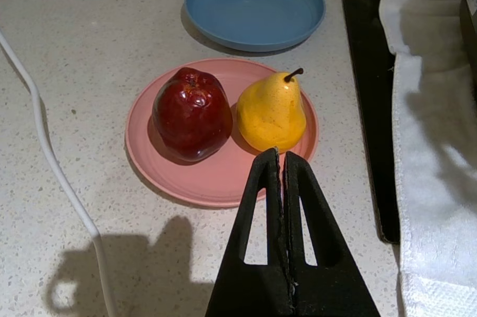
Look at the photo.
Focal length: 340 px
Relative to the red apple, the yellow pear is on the right in the image.
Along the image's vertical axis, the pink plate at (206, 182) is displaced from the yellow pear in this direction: down.
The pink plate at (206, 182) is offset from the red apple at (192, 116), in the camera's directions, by 0 in right, 2 in down and 2 in forward.
